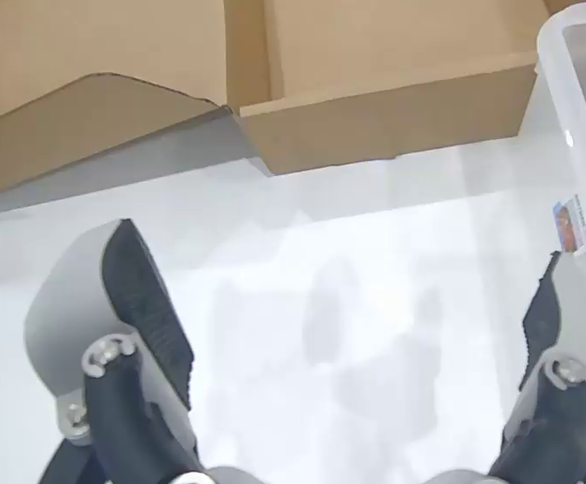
Prompt: Work out how far the surface at (x=504, y=355) is from the camera's viewpoint. No need to be exact.
Response: 21 centimeters

Prompt: Of the surface at (x=32, y=135) and the surface at (x=21, y=287), which sits deeper in the scene?
Response: the surface at (x=21, y=287)

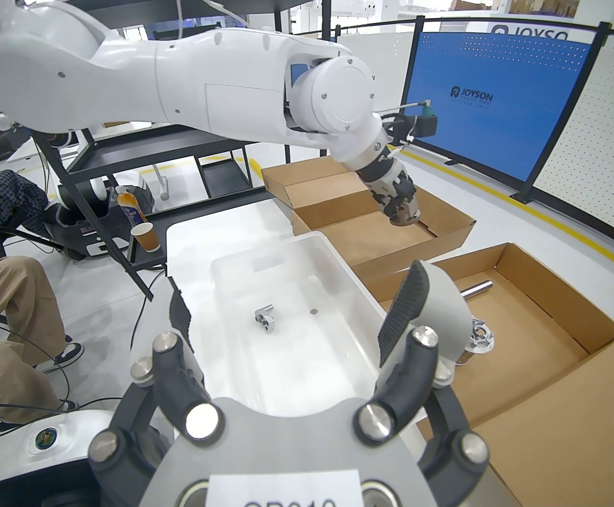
Prompt: Work out how far the glossy white plastic tray seen at (x=289, y=279) is from the camera's viewpoint. No need to be exact.
Response: 43 centimeters

Prompt: Of the surface at (x=537, y=161) and the surface at (x=371, y=249), which sits deeper in the scene?
Response: the surface at (x=537, y=161)

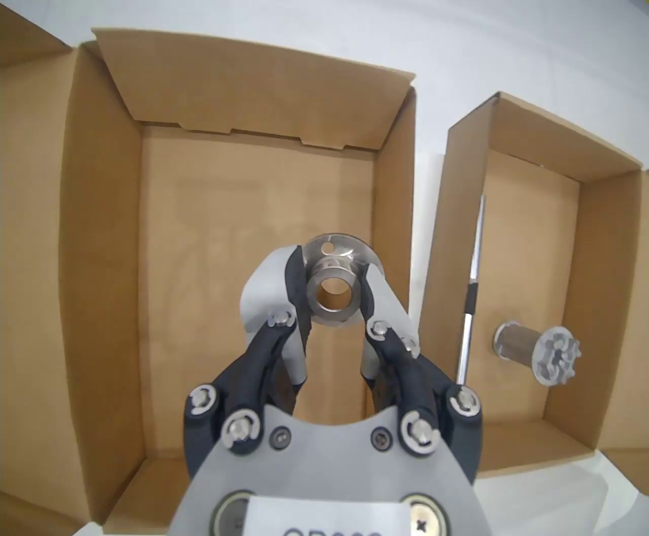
Prompt: Work out how far the surface at (x=59, y=304) is from the camera's viewpoint. No need to be exact.
Response: 13 centimeters

Prompt: Of the surface at (x=89, y=230) and the toothed hub seen at (x=538, y=349), which sits deeper in the scene?
Response: the toothed hub seen at (x=538, y=349)

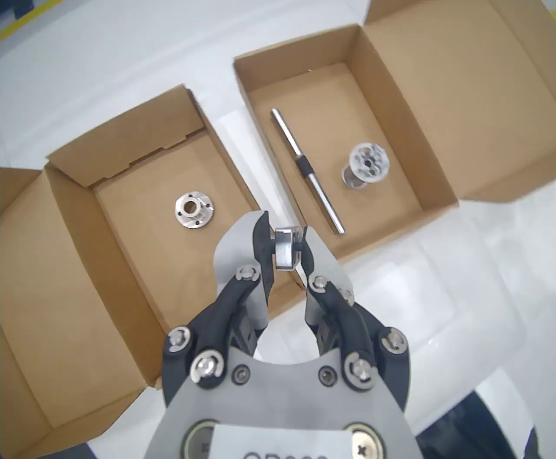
Prompt: Work out how far the surface at (x=166, y=385) is from the camera's viewpoint. No need to be exact.
Response: 6 centimeters

Prompt: Of the small round silver metal disc seen at (x=283, y=255) and the white desk seen at (x=109, y=56), which sits deeper in the scene?
Response: the white desk

